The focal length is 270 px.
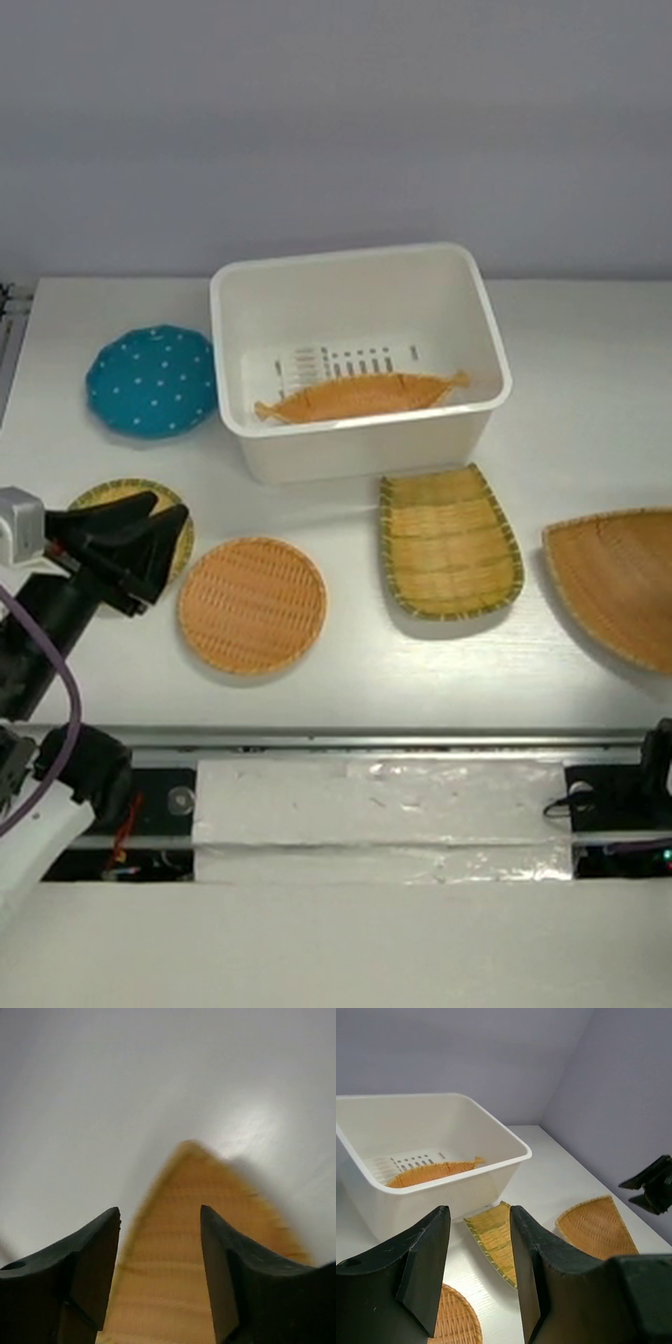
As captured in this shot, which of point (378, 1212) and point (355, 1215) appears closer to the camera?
point (378, 1212)

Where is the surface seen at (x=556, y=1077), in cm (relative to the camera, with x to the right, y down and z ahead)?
(19.3, -36.3, 101.8)

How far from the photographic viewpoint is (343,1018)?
53.9cm

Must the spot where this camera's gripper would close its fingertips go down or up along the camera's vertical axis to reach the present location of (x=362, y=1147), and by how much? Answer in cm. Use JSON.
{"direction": "up", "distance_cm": 8.0}

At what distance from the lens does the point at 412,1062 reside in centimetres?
68.1

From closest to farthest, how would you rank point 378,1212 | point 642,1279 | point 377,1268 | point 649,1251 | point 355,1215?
1. point 642,1279
2. point 377,1268
3. point 378,1212
4. point 355,1215
5. point 649,1251

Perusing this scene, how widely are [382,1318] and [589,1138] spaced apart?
39.05 inches

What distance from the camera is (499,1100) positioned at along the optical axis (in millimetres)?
937

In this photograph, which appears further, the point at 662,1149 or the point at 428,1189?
the point at 662,1149

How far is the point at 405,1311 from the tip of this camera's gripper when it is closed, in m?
0.08

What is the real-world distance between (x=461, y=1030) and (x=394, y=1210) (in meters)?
0.52

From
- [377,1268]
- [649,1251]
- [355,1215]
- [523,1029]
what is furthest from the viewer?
[523,1029]

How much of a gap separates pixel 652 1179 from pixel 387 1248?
0.62 m

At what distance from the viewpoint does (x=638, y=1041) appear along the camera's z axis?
32.12 inches

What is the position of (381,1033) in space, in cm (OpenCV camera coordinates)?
(-27.5, -32.0, 59.7)

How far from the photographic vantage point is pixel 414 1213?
440 millimetres

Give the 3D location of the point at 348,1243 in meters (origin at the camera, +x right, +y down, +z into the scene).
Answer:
(-0.268, 0.115, 0.452)

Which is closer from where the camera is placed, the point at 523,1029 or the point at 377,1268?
the point at 377,1268

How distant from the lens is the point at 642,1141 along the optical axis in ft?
2.78

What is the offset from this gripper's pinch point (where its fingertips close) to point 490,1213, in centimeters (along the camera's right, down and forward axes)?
(-1.5, 6.6, 45.7)

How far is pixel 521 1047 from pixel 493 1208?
52.3cm

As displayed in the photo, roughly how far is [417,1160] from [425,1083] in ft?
0.76

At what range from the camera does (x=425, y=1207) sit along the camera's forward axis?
17.64 inches

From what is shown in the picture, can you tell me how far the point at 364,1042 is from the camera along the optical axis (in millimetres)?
590

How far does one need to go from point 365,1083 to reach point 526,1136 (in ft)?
1.83

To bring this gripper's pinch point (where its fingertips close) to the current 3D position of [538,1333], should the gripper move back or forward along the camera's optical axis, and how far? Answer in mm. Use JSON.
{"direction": "back", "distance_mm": 71}

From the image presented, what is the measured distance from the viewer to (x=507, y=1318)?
1.492ft
